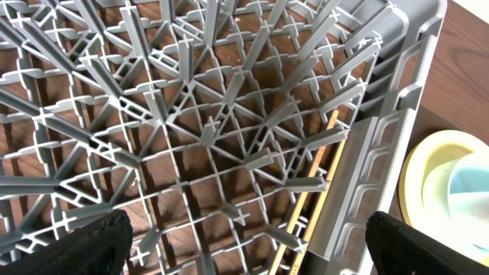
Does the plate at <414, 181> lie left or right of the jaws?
right
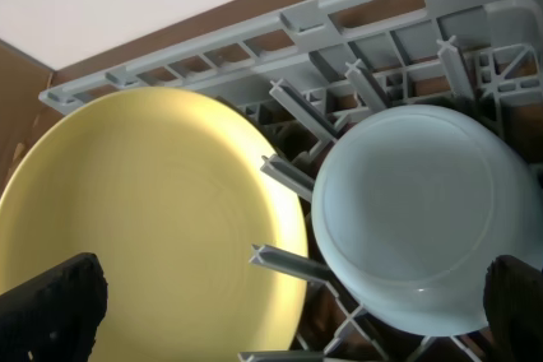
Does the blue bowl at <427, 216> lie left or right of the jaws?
right
